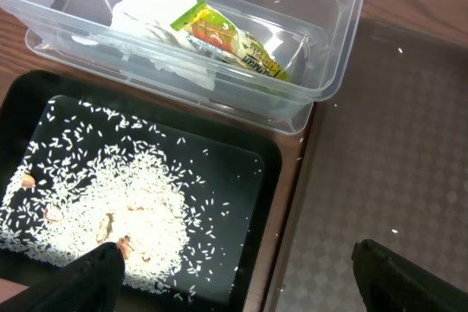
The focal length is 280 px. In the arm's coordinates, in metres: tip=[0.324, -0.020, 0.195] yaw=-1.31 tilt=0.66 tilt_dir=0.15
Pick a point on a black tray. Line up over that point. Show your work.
Black tray: pixel (243, 155)
Where the gripper would land: (218, 227)
Gap right in the picture ~ 0.025 m
Gap up in the picture ~ 0.077 m
Picture right, in the arm's axes = (cos(yaw), sin(yaw)) = (cos(-1.31), sin(-1.31)) = (0.258, -0.966)
Picture up, in the arm's axes = (-sin(yaw), cos(yaw)) = (0.966, 0.258)
Move = gap right * picture right + gap up * picture up = 0.025 * (0.258, -0.966) + 0.077 * (0.966, 0.258) = (0.081, -0.004) m
Target = tip + move = (0.324, -0.020) + (0.081, -0.004) = (0.405, -0.024) m
Length of the move = sqrt(0.081**2 + (-0.004)**2) = 0.081 m
Already lined up (within 0.02 m)? 0.081 >= 0.02, so no
